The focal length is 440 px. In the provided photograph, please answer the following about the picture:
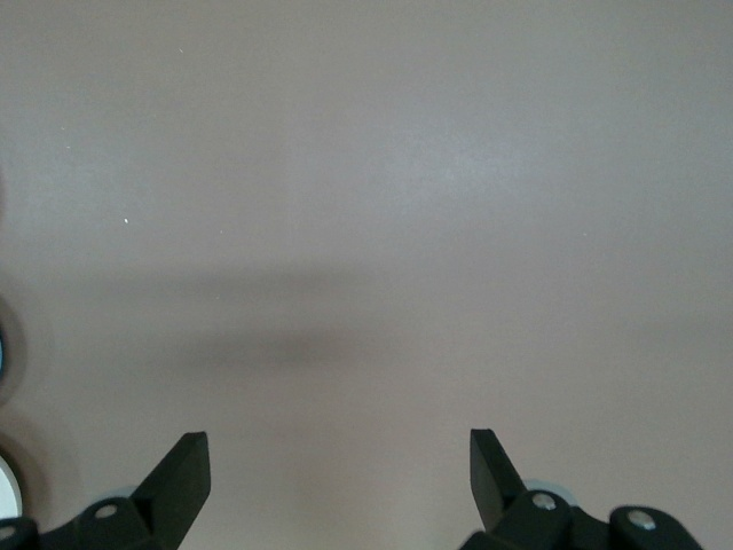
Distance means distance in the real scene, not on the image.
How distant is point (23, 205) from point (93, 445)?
1.056 feet

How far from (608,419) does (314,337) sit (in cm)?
39.7

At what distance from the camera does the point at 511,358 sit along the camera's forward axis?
562 mm

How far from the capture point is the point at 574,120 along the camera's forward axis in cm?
51.8

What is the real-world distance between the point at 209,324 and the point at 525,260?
0.403 m

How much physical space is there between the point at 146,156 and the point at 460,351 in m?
0.455

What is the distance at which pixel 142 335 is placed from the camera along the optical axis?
22.24 inches

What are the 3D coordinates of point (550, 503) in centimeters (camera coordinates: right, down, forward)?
(4.2, 5.2, 10.2)

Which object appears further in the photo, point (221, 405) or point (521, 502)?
point (221, 405)

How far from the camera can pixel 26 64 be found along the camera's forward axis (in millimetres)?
519

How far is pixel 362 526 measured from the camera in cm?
60.0

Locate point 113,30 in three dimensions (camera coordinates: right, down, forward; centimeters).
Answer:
(-29.8, -28.8, 51.2)

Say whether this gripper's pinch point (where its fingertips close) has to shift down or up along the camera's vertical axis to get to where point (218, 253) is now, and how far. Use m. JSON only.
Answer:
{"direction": "up", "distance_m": 0.088}

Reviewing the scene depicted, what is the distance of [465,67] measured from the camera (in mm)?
512

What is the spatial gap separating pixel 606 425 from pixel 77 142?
29.66 inches

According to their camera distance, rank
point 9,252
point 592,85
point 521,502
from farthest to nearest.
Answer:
point 9,252 > point 592,85 > point 521,502

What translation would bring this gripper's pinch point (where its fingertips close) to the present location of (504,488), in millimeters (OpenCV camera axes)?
(46, -5, -50)

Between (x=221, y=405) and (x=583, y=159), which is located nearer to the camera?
(x=583, y=159)

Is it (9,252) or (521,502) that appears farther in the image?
(9,252)

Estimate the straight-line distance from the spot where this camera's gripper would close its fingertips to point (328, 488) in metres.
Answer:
0.486

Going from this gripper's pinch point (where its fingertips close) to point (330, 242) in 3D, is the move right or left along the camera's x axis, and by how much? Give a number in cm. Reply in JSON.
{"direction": "left", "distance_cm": 3.7}

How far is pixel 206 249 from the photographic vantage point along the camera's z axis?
0.548 meters

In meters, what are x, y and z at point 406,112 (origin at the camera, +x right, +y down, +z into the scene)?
(0.043, -0.193, 0.520)

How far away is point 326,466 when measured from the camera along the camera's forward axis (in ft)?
1.928

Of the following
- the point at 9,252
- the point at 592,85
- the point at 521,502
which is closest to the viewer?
the point at 521,502

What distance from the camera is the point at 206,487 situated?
0.146m

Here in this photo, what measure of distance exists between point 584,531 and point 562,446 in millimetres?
546
